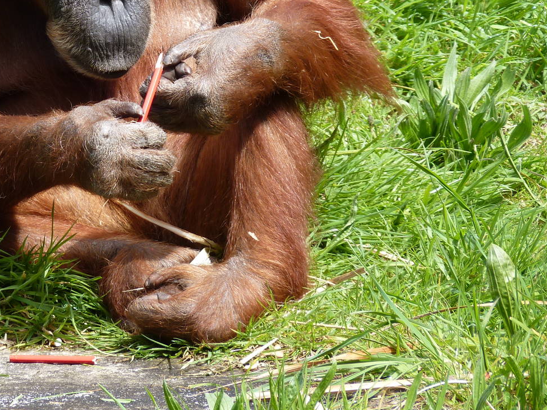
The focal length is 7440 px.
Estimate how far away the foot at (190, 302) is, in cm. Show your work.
Endpoints: (126, 308), (271, 298)
Actual size ~ 15.6 cm
Apparent size = sqrt((271 - 126)**2 + (308 - 298)**2) = 145 px
Depth = focal length * actual size / apparent size = 7440 * 15.6 / 145 = 800.4 cm
